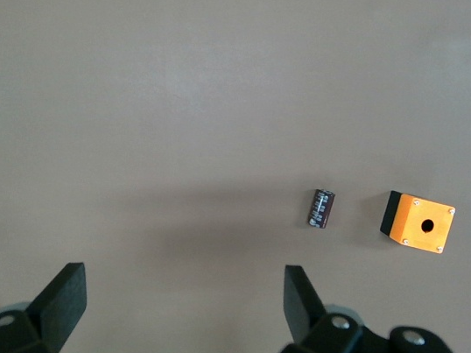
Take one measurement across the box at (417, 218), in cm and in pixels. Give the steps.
Actual size ≈ 8.0 cm
Edge pixels: (410, 247), (423, 199)
Apparent size = sqrt((423 - 410)^2 + (247 - 199)^2) = 50 px
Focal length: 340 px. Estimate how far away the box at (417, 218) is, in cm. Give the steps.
Depth = focal length * actual size / apparent size = 340 * 8.0 / 50 = 54.4 cm
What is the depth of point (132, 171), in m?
0.58
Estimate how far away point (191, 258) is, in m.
0.59
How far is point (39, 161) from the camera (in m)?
0.57
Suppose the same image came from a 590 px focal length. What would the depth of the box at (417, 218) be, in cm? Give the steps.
Depth = focal length * actual size / apparent size = 590 * 8.0 / 50 = 94.4 cm
